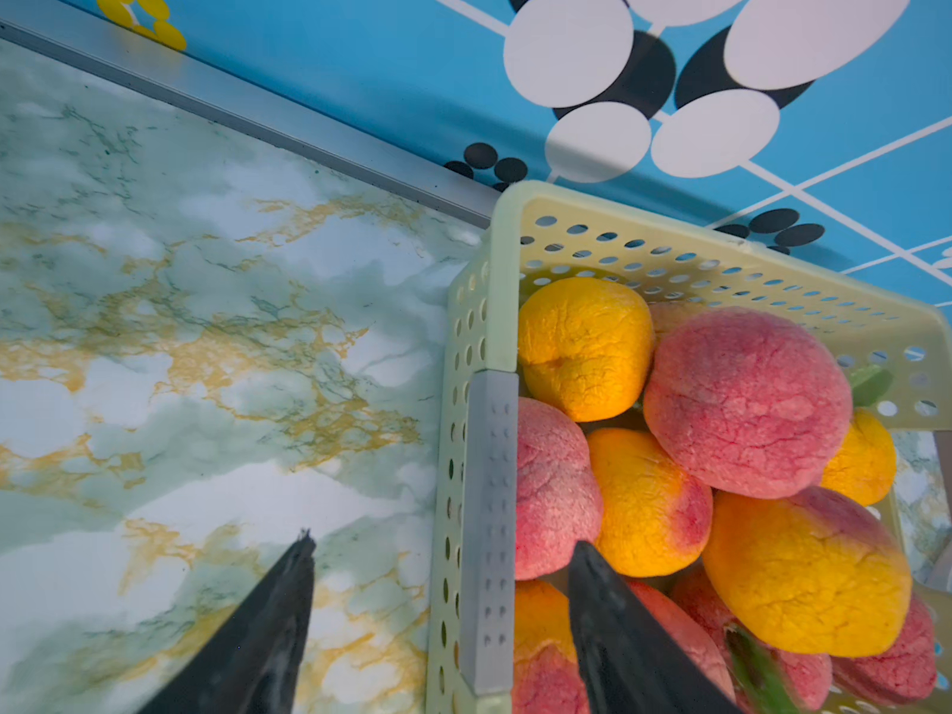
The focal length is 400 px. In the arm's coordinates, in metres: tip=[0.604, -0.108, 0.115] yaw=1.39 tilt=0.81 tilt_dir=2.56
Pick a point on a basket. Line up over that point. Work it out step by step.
Basket: pixel (556, 234)
Where the gripper would land: (355, 510)
Error right in the image: about 0.067 m
Error up in the image: about 0.108 m
Image right, in the arm's axes = (cos(yaw), sin(yaw)) = (cos(1.39), sin(1.39)) = (0.180, 0.984)
Image up, in the arm's axes = (-sin(yaw), cos(yaw)) = (-0.984, 0.180)
Move = error right * image right + error up * image up = 0.067 * (0.180, 0.984) + 0.108 * (-0.984, 0.180) = (-0.094, 0.085) m
New position = tip + move = (0.604, -0.108) + (-0.094, 0.085) = (0.510, -0.023) m
Distance to move = sqrt((-0.094)^2 + 0.085^2) = 0.127 m
Lined up before moving (within 0.02 m)? 0.127 >= 0.02, so no
